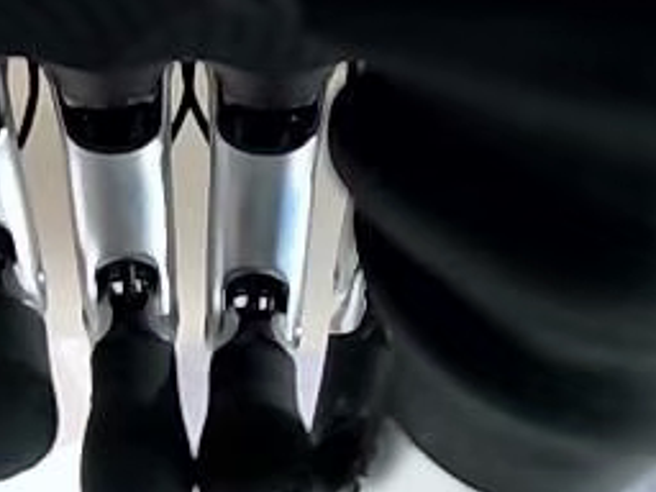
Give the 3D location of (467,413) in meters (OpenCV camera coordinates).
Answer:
(0.013, 0.016, 0.078)

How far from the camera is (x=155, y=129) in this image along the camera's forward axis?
128 millimetres

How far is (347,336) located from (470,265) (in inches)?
2.25

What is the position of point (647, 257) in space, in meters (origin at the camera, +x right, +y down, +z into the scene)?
(0.022, 0.001, 0.060)

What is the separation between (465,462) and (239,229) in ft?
0.20

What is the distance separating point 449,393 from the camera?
7.7 cm

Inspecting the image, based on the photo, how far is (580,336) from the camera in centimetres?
6.6

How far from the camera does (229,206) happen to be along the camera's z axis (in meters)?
0.13

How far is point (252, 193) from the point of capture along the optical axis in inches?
5.00

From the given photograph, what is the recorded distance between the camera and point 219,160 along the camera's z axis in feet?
0.41

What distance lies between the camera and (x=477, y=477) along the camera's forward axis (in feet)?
0.29

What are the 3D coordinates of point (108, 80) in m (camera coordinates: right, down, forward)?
(-0.030, -0.022, 0.112)

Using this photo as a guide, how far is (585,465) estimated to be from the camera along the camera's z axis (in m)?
0.08

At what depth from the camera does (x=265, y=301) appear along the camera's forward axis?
0.14 metres

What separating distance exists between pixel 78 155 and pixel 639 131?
93mm

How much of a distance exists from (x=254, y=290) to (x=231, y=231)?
1.1 centimetres
